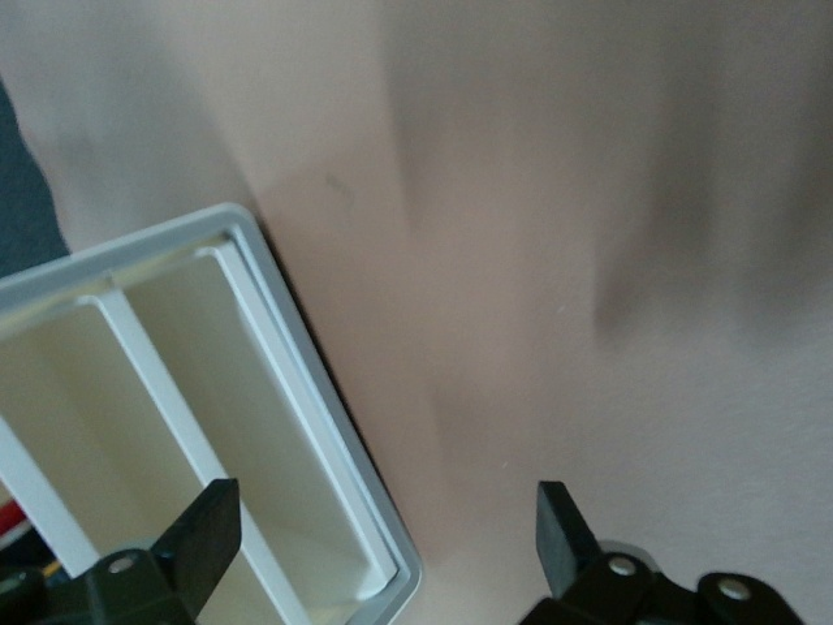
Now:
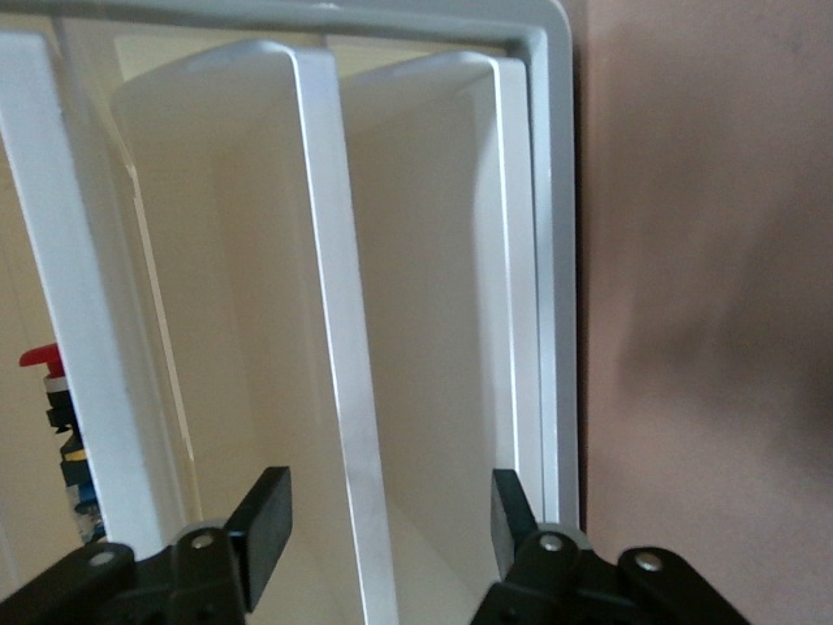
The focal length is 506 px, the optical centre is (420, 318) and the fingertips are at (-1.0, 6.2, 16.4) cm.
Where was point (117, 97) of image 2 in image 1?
out of view
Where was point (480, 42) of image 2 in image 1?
[204, 241]
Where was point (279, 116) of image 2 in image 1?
[96, 326]
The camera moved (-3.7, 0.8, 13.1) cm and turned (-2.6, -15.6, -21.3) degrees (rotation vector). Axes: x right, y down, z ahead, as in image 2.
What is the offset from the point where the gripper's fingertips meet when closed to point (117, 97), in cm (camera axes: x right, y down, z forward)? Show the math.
In image 1: out of view, so can't triangulate
Depth by eye: about 15.7 cm
Right of the camera = (x - centre x) * depth / focal length = (117 - 420) * 15.7 / 506 = -9.4 cm
Down from the camera = (y - centre y) * depth / focal length = (97 - 318) * 15.7 / 506 = -6.9 cm
Offset = (right, down, depth) - fingertips = (-9.4, -6.9, 15.7) - (-1.0, 6.2, 16.4) = (-8.4, -13.1, -0.7) cm
Between the fingers? no
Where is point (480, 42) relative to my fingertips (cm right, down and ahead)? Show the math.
In image 1: (204, 241)
Lens distortion: small
Without the rotation = (204, 241) rotated by (2.6, 15.6, 21.3) degrees = (392, 178)
Shift in y = 178 - 42 = 136 px
Pixels from centre = 178 - 318 = -140 px
Depth = (focal length * move down - pixels from centre * move ahead) / shift = (506 * 0.8 - (-140) * 13.1) / 136 = (404.8 - (-1834)) / 136 = 2238.8 / 136 = 16.5 cm
Right of the camera = (x - centre x) * depth / focal length = (480 - 420) * 16.5 / 506 = 2.0 cm
Down from the camera = (y - centre y) * depth / focal length = (42 - 318) * 16.5 / 506 = -9.0 cm
Offset = (right, down, depth) - fingertips = (2.0, -9.0, 16.5) - (-1.0, 6.2, 16.4) = (3.0, -15.2, 0.1) cm
Between the fingers? no
